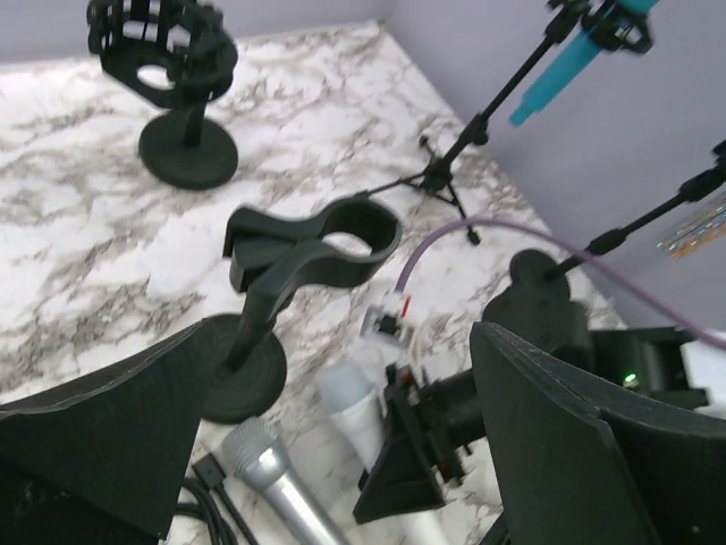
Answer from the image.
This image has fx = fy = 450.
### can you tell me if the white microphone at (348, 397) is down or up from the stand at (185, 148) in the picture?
Down.

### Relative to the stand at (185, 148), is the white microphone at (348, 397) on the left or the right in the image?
Right.

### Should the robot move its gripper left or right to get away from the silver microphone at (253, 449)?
Right.

